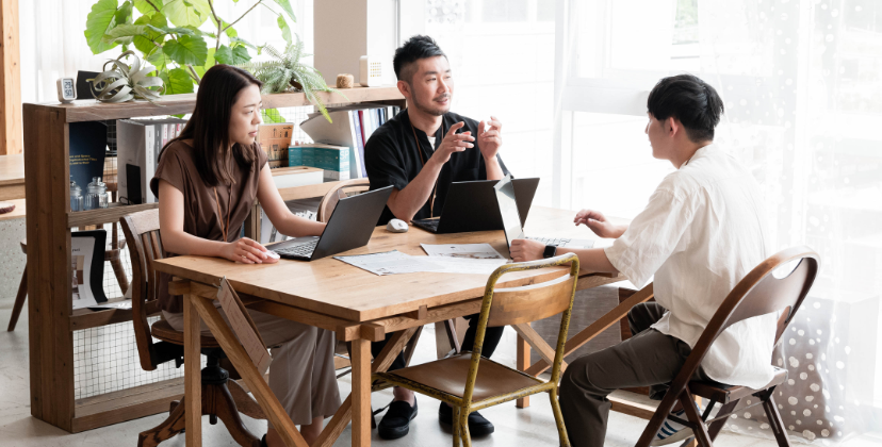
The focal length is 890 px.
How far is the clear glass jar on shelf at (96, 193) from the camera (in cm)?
308.6
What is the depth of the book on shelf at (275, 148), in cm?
372.7
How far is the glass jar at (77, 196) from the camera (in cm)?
303.1
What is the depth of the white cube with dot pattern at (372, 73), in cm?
390.0
